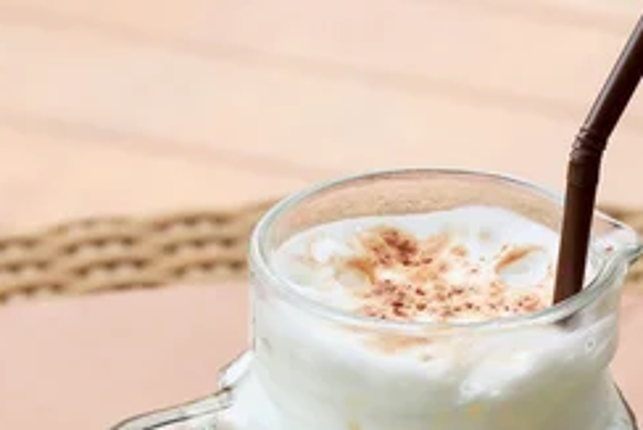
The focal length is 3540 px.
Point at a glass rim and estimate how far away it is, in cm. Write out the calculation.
Location: (433, 325)
Edges: (251, 251), (623, 273)
Span in pixels = sqrt((623 - 251)^2 + (273 - 251)^2) = 373 px
True span ≈ 6.4 cm
Depth = focal length * true span / span in pixels = 3540 * 6.4 / 373 = 60.7 cm
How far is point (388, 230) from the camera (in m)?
0.648
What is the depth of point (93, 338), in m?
0.845
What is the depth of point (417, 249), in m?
0.644
